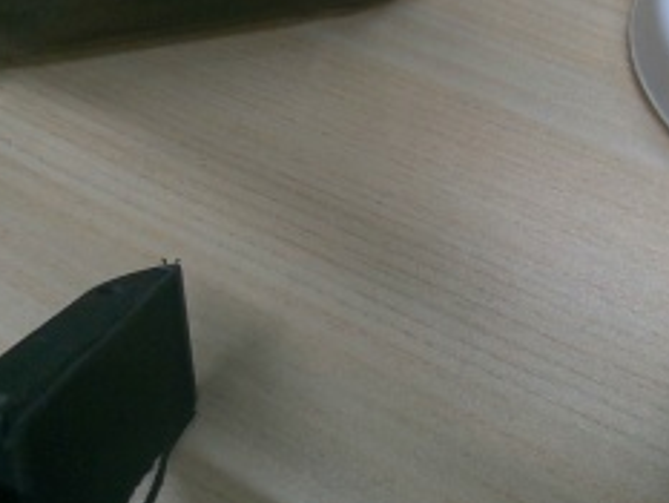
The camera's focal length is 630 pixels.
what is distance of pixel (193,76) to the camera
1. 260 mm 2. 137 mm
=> 2
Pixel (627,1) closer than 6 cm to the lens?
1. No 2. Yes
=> 1
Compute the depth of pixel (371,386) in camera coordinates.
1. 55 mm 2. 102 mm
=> 2
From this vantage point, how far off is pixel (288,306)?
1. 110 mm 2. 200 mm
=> 1
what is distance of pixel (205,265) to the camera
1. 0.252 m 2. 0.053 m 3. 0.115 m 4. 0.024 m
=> 3
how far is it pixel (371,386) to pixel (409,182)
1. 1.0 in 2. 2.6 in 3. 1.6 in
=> 3
